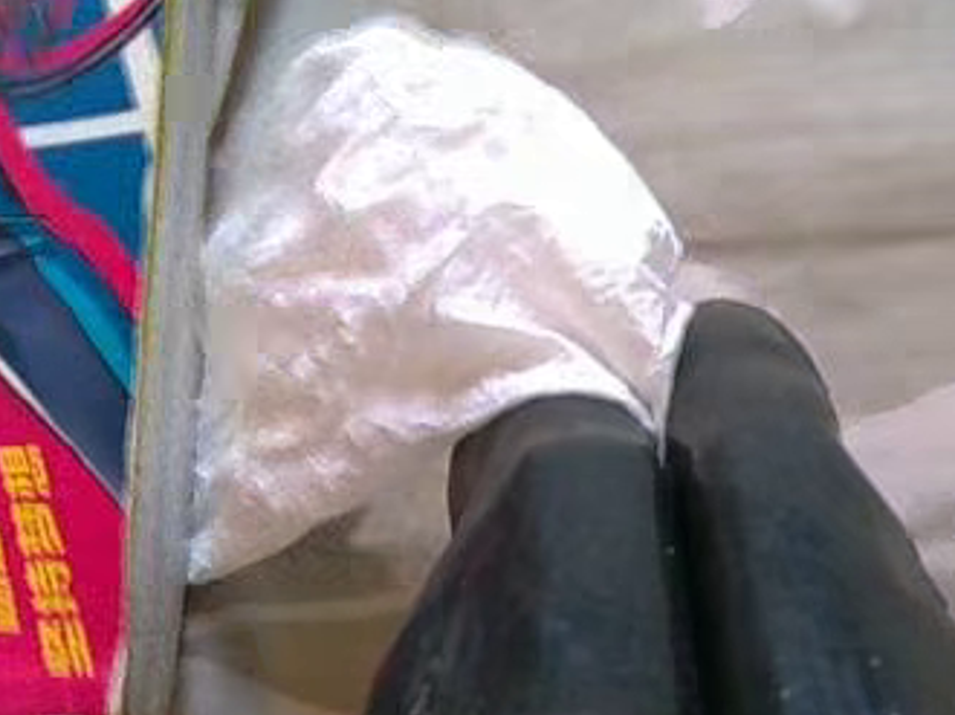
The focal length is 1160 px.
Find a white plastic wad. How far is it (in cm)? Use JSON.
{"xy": [415, 250], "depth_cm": 10.0}
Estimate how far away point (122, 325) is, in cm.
11.6
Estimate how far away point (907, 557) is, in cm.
8.3
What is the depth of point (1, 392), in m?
0.121
